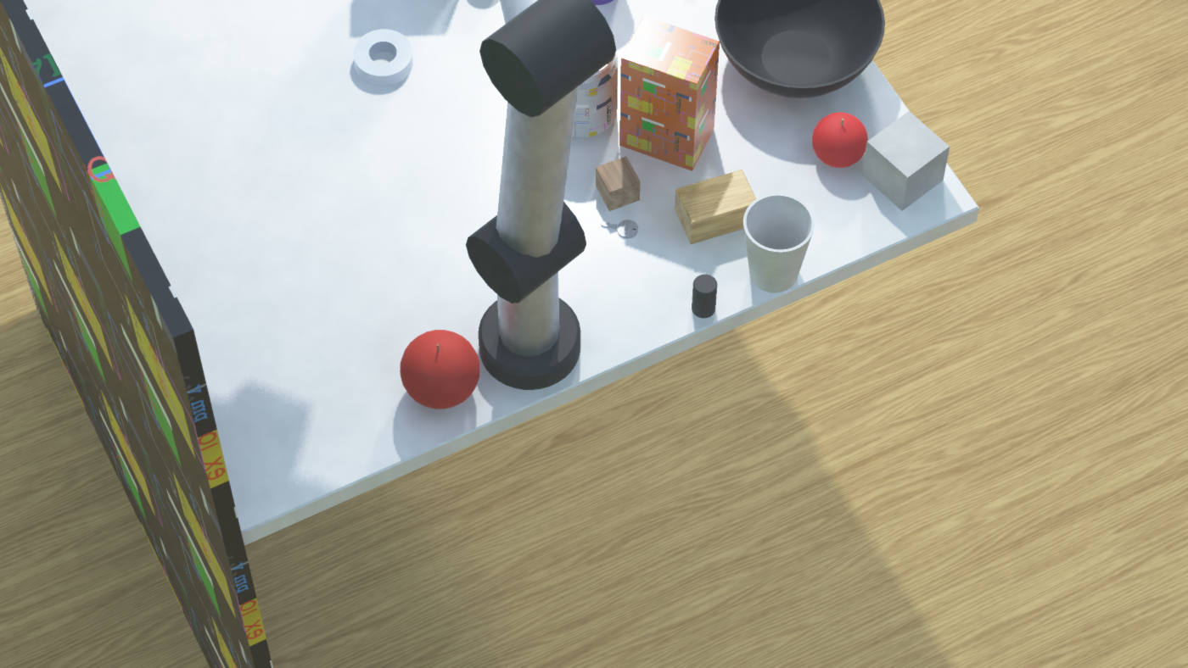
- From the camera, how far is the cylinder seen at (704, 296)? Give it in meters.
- 2.87 metres
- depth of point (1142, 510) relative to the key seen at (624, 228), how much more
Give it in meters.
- 0.79 metres
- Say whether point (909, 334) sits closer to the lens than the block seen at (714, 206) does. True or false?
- False
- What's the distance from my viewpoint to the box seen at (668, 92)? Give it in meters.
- 2.90 metres
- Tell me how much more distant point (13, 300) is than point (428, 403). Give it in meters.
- 1.13 metres
